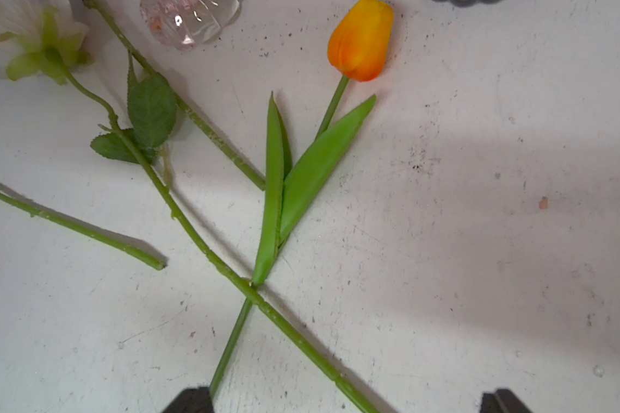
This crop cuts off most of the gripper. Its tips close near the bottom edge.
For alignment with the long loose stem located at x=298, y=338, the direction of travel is left.
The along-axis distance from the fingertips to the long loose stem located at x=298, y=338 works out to 9.2 cm.
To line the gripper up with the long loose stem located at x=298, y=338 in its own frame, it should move 3.2 cm to the left and 7.0 cm down.
